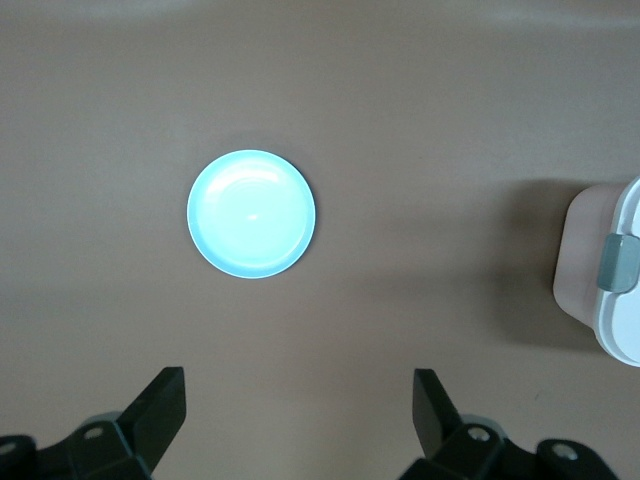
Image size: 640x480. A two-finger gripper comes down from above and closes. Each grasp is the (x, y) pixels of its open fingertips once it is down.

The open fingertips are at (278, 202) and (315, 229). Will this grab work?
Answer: No

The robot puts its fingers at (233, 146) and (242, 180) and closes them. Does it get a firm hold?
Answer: Yes

